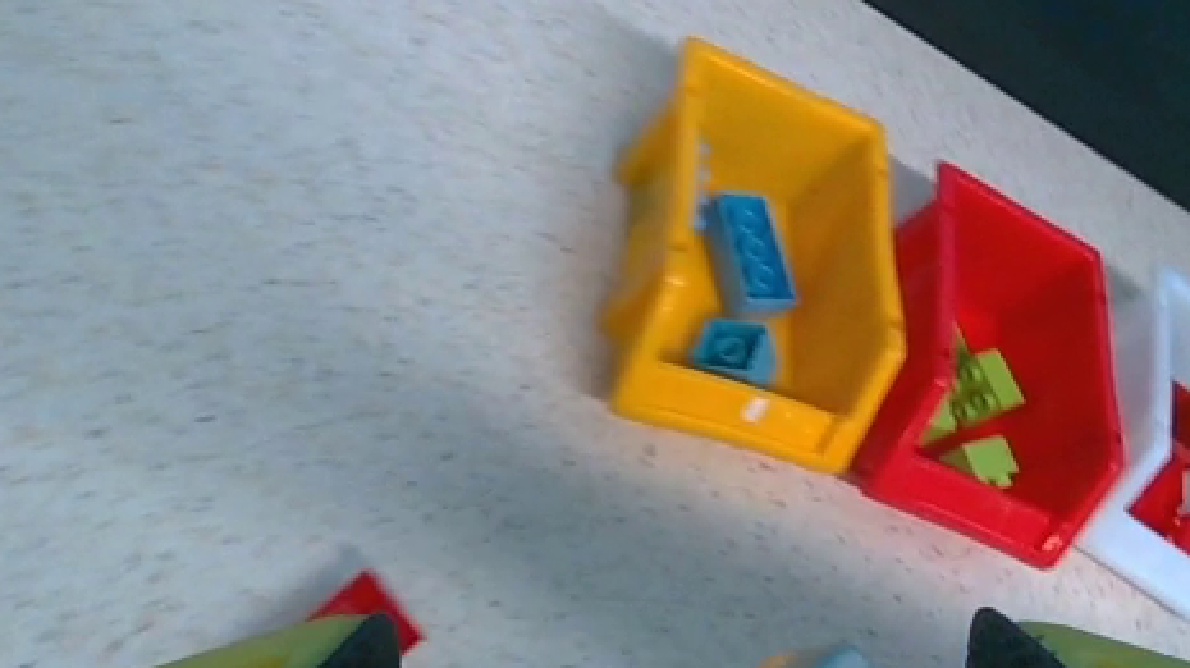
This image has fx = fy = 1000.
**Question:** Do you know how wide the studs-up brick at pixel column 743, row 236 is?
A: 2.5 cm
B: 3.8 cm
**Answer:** B

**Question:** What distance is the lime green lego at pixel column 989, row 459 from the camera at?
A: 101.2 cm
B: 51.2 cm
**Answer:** B

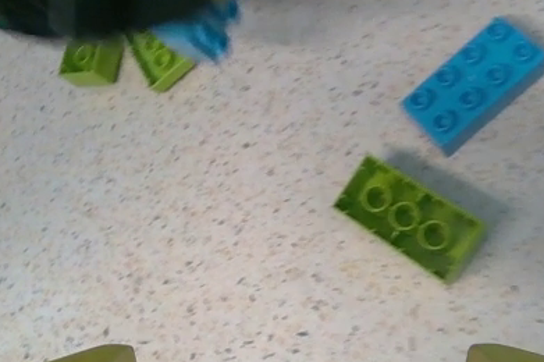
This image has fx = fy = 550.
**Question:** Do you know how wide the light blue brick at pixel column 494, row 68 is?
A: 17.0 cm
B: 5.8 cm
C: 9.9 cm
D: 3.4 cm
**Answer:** D

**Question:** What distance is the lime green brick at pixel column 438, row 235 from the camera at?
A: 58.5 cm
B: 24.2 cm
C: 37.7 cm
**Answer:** B

